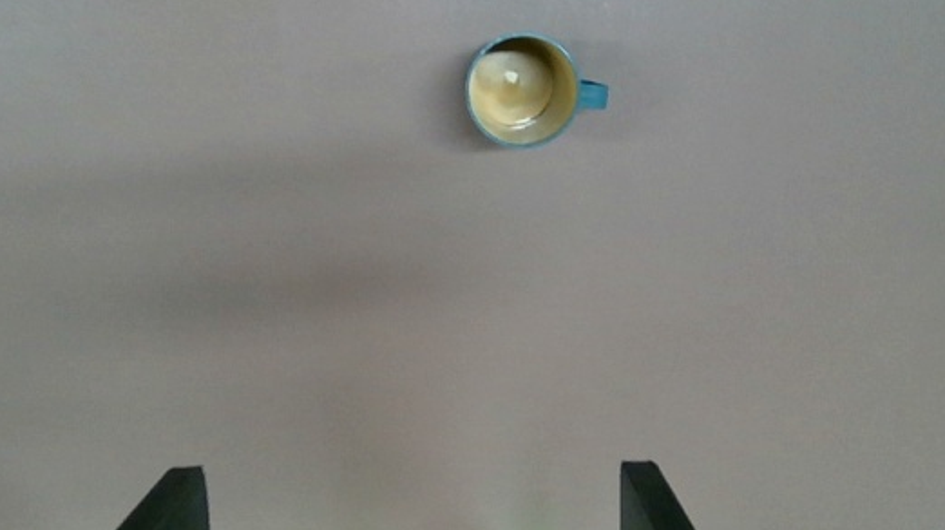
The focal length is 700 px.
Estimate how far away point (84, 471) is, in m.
0.673
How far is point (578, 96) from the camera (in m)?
0.534
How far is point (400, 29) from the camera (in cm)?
56.7
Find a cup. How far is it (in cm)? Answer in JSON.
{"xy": [525, 91], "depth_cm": 57.2}
